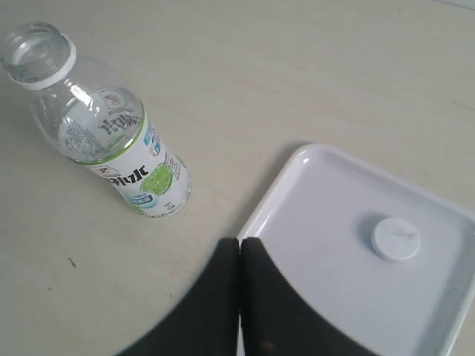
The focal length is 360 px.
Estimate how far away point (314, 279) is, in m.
0.341
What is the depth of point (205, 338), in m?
0.065
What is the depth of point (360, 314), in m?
0.322
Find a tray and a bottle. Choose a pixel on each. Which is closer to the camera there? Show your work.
Tray: at (404, 308), depth ~ 31.8 cm
Bottle: at (86, 113), depth ~ 25.0 cm
Depths: 25.0 < 31.8
Answer: bottle
